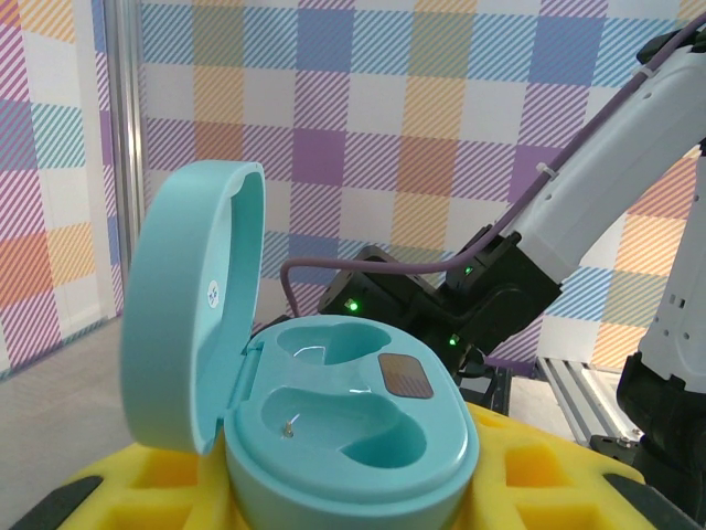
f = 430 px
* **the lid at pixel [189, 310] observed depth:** 0.05 m
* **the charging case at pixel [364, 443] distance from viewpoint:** 0.07 m
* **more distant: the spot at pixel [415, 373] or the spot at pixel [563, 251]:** the spot at pixel [563, 251]
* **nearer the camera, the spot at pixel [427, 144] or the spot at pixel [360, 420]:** the spot at pixel [360, 420]
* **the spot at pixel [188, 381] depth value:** 0.05 m
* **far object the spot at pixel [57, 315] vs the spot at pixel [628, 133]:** the spot at pixel [57, 315]
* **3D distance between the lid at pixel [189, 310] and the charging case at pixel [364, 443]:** 0.03 m
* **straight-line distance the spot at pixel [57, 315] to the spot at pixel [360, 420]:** 0.74 m
